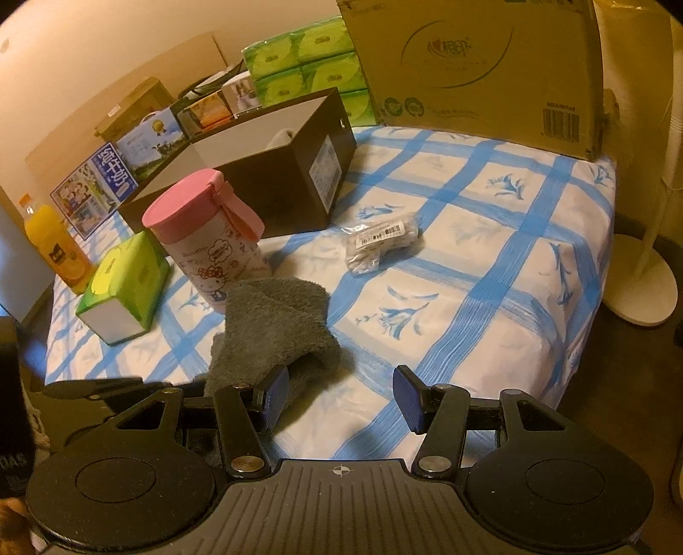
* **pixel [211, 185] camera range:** 260 millimeters
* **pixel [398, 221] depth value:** 300 millimeters
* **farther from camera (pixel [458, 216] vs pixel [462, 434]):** pixel [458, 216]
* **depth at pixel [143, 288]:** 373 millimeters
